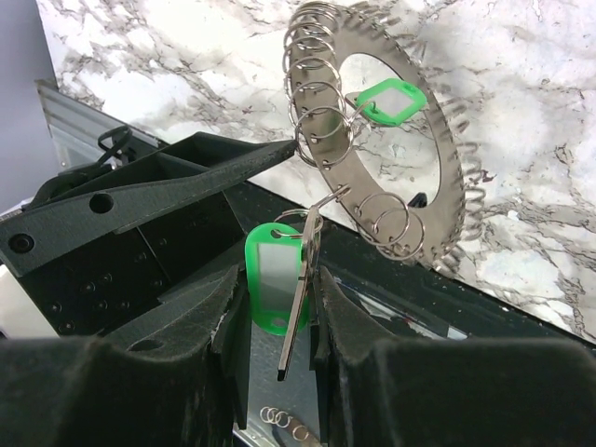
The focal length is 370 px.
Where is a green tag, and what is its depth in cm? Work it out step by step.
Pixel: (272, 255)
Edge pixels: (247, 278), (297, 278)
Apparent size = 297 - 247 = 50 px
True size ≈ 1.7 cm
Depth = focal length * true size / apparent size = 370 * 1.7 / 50 = 12.6 cm
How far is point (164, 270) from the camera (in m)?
0.18
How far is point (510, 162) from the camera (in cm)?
24.5
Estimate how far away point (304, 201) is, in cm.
36.5
